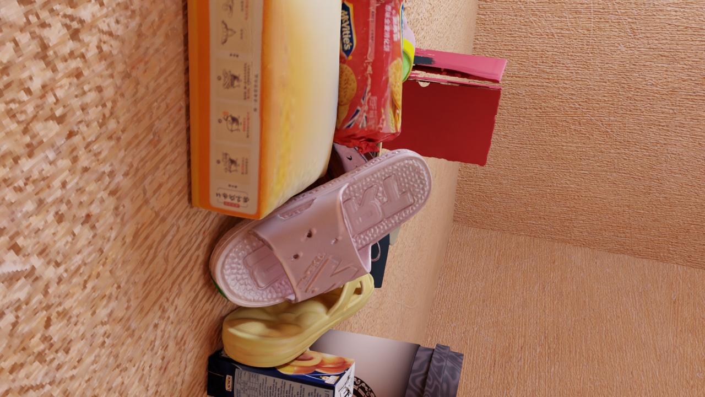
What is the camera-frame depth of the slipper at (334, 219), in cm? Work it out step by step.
Edges: (218, 289), (432, 186)
Physical size across the line of sight ≈ 22.2 cm
Apparent size = √((432 − 218)² + (289 − 186)²) = 237 px
Focal length ≈ 510 px
Depth = focal length × physical size / apparent size = 510 × 22.2 / 237 = 47.8 cm
